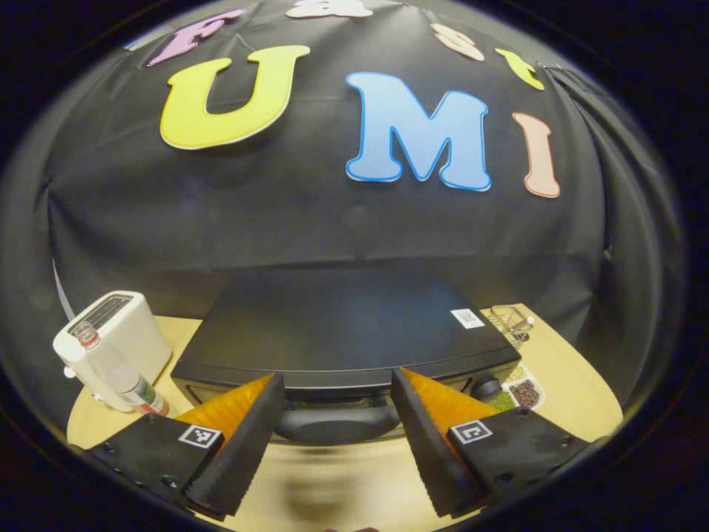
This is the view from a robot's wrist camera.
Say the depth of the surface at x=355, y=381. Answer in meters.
0.163 meters.
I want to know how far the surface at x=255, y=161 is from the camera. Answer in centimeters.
38.8 centimeters.
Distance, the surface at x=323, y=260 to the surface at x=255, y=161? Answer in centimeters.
27.7 centimeters.
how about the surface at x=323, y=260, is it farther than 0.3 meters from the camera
Yes.
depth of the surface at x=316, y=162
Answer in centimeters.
41.3 centimeters.
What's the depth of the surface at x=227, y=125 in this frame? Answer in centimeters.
33.9 centimeters.
